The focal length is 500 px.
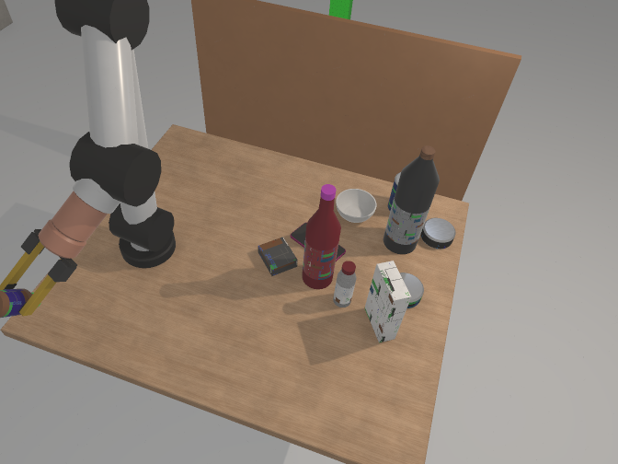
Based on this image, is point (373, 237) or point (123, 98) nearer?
point (123, 98)

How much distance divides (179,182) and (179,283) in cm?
34.7

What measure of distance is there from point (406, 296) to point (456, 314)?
3.435 feet

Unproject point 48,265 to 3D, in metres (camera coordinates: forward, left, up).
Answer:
(1.992, 1.043, -0.135)

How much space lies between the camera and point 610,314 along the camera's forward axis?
201.5cm

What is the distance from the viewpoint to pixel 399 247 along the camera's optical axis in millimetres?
1285

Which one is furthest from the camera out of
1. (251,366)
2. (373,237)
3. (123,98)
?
(373,237)

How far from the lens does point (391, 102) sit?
154.8 centimetres

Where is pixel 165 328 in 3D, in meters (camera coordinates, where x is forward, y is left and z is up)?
(1.124, 0.321, -0.216)

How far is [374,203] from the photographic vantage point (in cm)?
135.9

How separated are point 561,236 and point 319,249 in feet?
5.269

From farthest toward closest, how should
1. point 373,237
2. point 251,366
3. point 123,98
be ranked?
point 373,237
point 251,366
point 123,98

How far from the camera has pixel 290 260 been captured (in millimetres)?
1234

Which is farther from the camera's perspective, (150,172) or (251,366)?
(251,366)

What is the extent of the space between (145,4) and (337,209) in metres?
0.685

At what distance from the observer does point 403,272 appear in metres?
1.269

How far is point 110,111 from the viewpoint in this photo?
82.4 cm

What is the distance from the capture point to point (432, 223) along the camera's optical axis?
133.6 cm

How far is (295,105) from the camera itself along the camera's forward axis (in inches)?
65.69

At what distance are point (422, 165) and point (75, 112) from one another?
2.175 m

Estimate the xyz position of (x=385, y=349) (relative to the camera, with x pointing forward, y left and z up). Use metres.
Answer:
(1.126, -0.171, -0.261)

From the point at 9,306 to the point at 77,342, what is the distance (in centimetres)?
26.1
